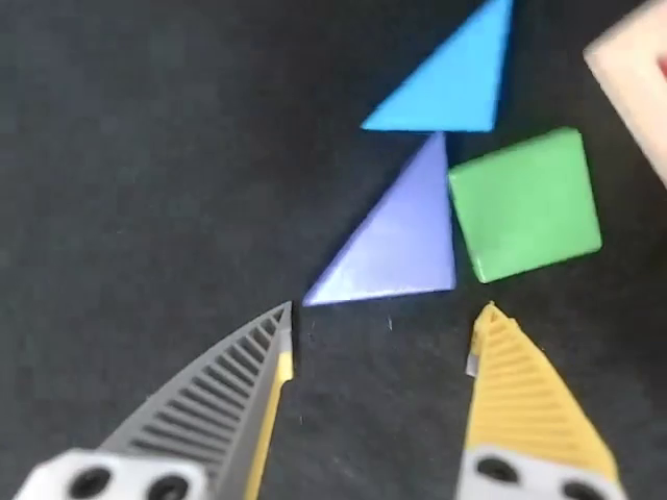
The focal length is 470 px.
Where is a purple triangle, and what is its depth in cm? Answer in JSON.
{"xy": [396, 245], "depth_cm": 14.1}
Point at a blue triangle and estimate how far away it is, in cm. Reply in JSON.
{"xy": [453, 83], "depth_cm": 12.2}
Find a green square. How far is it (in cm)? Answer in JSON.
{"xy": [526, 203], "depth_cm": 12.9}
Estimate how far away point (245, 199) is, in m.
0.15
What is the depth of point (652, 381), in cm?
15.4
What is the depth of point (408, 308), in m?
0.15
